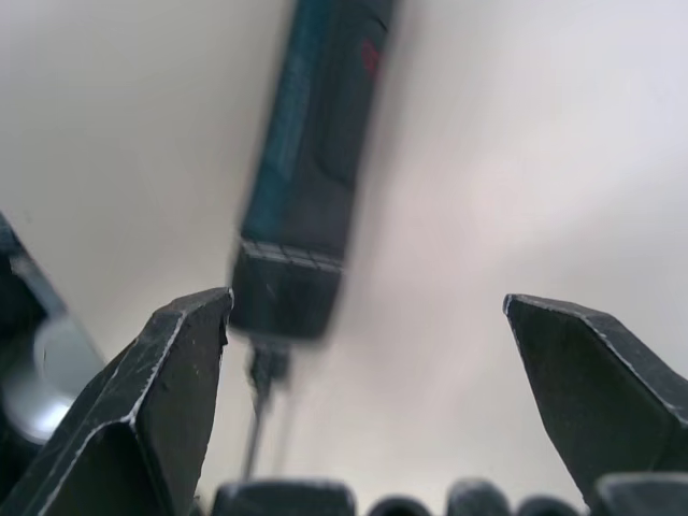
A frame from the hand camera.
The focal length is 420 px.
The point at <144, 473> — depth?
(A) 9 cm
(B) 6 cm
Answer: (B)
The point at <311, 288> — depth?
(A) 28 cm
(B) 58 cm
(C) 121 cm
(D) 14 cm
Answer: (D)
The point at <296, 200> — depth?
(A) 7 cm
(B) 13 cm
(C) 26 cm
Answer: (B)
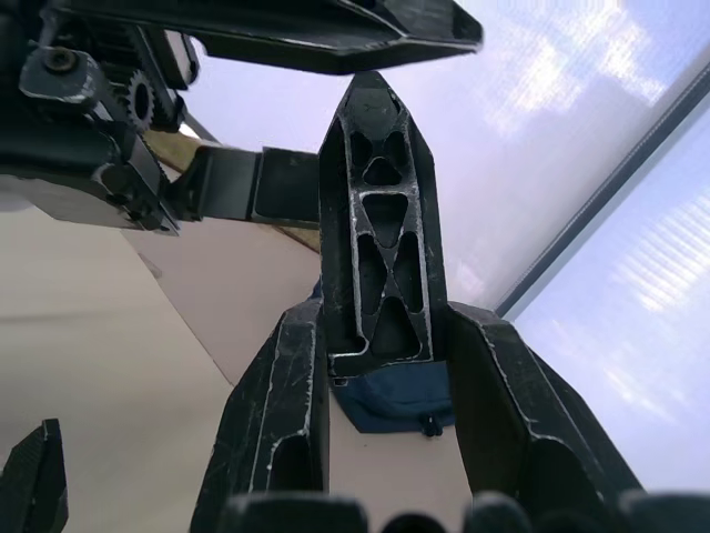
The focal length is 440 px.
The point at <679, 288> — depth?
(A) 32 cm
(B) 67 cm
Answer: (B)
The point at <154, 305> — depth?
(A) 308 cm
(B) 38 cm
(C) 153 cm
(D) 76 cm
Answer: (B)
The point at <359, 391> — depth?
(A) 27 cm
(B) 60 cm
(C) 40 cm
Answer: (C)
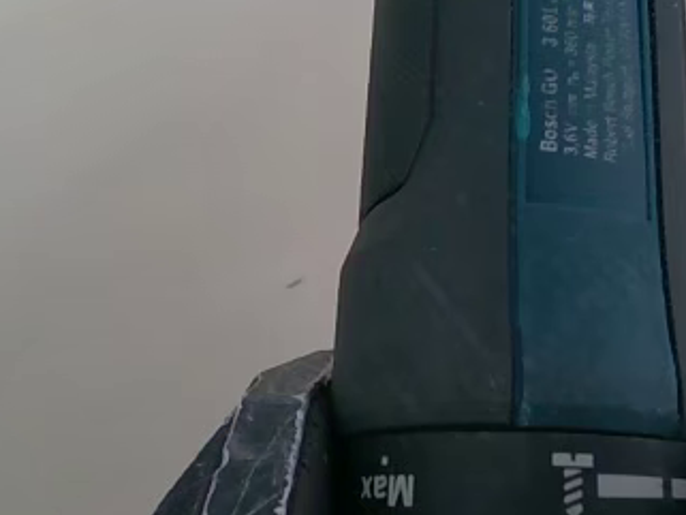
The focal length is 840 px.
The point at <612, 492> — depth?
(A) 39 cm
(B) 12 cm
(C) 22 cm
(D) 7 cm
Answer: (D)
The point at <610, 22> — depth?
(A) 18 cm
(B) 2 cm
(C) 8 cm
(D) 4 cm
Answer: (C)
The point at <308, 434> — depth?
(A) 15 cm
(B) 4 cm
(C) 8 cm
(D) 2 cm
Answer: (C)
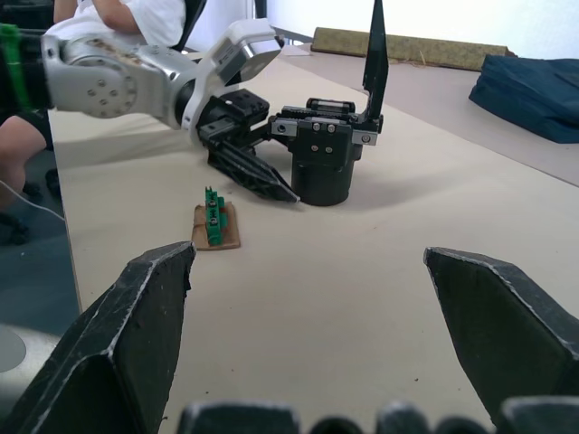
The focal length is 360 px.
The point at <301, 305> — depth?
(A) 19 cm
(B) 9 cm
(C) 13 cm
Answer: (A)
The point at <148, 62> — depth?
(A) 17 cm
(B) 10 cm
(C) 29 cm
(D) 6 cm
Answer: (C)
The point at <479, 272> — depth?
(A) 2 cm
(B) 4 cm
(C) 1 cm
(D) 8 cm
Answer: (D)
